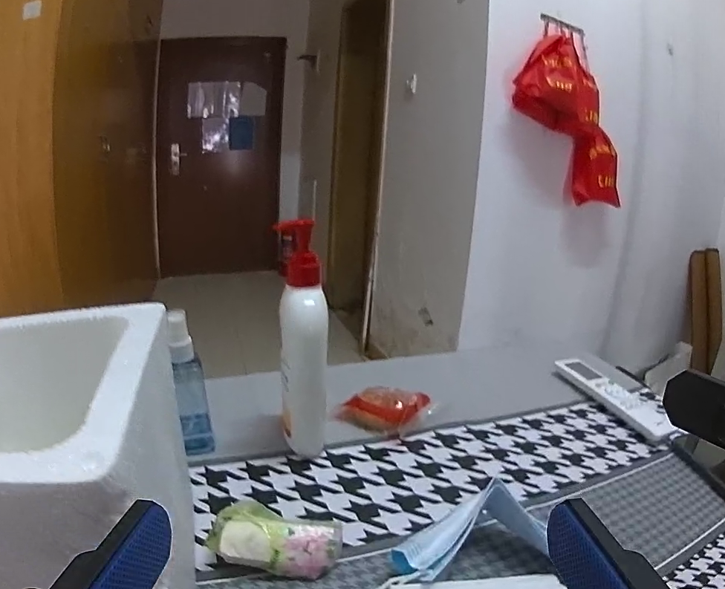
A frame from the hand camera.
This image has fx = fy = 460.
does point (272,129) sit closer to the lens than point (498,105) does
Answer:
No
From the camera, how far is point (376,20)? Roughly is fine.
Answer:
About 2.4m
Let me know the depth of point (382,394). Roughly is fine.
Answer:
About 0.5m
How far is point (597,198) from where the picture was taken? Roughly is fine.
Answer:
About 1.5m
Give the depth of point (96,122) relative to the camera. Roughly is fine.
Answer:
About 1.5m
